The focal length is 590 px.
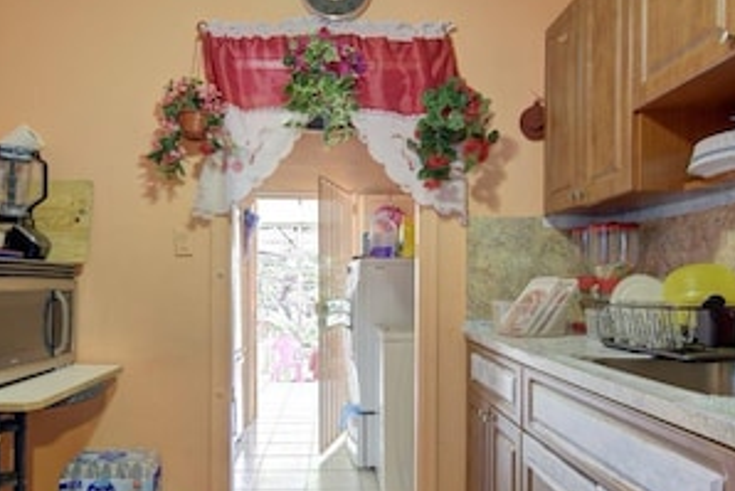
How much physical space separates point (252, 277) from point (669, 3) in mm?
3520

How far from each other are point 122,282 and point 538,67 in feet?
6.42

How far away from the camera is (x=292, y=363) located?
6.12 meters

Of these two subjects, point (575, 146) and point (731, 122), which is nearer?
point (731, 122)

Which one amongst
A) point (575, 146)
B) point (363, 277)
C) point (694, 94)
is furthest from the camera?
point (363, 277)

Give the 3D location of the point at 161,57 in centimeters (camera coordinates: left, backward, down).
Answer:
(85, -246, -78)

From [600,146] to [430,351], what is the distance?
41.4 inches

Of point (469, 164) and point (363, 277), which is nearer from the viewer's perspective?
point (469, 164)

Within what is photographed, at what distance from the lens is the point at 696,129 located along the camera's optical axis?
1767 mm

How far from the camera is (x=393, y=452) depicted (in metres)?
2.79

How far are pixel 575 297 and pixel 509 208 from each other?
1.78 feet

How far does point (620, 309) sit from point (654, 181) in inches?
15.8

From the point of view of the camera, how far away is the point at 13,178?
227 centimetres

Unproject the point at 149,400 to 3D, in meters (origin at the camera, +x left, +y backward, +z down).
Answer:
(0.90, -2.44, 0.65)

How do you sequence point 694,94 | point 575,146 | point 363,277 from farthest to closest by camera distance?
1. point 363,277
2. point 575,146
3. point 694,94

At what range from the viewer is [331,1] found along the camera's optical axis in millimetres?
2433

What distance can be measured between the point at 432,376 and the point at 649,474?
1.41 meters

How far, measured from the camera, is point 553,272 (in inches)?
97.2

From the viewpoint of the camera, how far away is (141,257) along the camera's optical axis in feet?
8.04

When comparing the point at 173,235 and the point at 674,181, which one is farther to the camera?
the point at 173,235

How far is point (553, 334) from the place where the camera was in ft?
6.66

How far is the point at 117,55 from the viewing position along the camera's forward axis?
97.1 inches

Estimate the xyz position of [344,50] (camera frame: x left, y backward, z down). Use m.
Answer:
(0.09, -2.37, -0.78)
